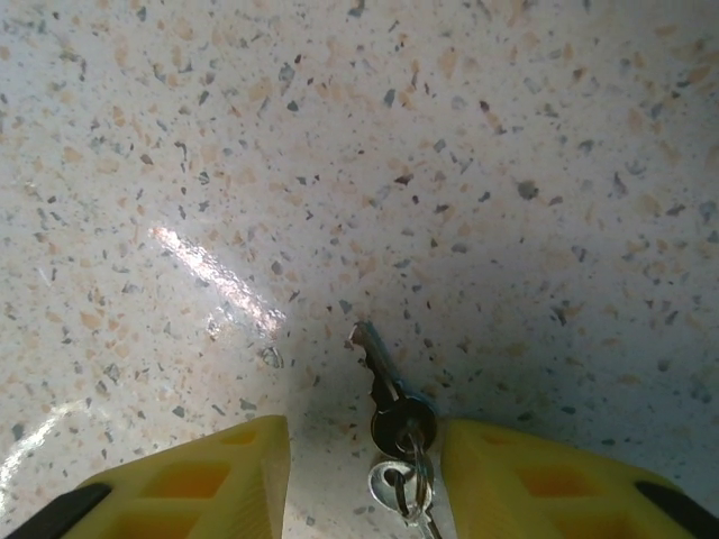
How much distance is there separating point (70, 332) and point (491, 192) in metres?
0.101

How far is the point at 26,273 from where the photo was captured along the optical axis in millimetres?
104

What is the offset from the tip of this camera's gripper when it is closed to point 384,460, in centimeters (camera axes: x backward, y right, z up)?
(-0.2, 0.4, -0.6)

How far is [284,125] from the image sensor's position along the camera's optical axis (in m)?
0.087

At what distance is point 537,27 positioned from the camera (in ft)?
0.248

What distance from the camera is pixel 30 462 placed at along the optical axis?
11.4 centimetres

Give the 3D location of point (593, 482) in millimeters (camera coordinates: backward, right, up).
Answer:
(-64, 34, -31)

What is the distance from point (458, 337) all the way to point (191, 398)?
0.205ft

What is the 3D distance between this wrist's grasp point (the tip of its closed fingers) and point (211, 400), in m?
0.037

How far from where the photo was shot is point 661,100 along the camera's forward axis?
7.4 centimetres

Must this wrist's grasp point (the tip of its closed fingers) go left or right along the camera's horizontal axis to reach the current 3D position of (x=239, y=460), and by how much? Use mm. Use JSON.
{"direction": "left", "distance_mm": 21}

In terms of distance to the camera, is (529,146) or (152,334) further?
(152,334)

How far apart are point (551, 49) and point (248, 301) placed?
7.5 cm

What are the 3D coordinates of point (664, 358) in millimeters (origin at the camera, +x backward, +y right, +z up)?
(-81, 57, -16)

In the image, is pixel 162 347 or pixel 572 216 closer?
pixel 572 216

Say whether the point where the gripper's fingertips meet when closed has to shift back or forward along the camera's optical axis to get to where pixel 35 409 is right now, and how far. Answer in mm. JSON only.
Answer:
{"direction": "forward", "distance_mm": 18}

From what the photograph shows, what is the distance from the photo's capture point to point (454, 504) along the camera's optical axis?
87mm

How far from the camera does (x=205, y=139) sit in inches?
3.55

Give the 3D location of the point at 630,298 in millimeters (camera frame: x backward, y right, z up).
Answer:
(-80, 50, -4)

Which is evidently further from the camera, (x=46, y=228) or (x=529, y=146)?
(x=46, y=228)

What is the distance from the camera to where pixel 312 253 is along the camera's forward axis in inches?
3.55

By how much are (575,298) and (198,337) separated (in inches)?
3.12

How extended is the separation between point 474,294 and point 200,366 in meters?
0.063

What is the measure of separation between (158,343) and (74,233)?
3.2cm

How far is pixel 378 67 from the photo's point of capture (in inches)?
3.22
